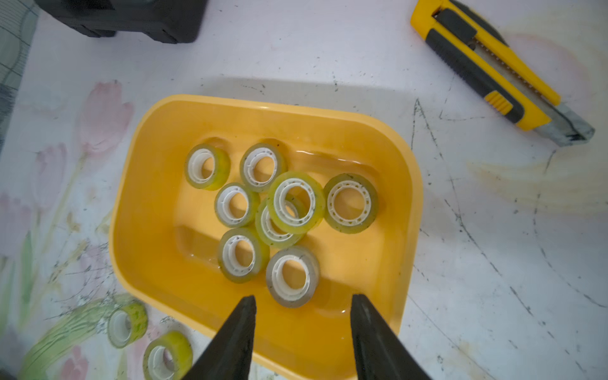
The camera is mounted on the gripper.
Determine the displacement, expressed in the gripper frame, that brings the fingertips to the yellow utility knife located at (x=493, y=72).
right 14.5 cm, up 8.8 cm and forward 11.9 cm

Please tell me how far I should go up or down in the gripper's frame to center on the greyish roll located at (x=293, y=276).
down 7.7 cm

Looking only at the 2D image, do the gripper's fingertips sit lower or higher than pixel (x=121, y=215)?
lower

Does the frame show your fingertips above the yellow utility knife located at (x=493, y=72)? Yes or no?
no

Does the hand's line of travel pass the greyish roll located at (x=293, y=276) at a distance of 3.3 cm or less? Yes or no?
no

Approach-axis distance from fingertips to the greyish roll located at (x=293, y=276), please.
about 8.6 cm

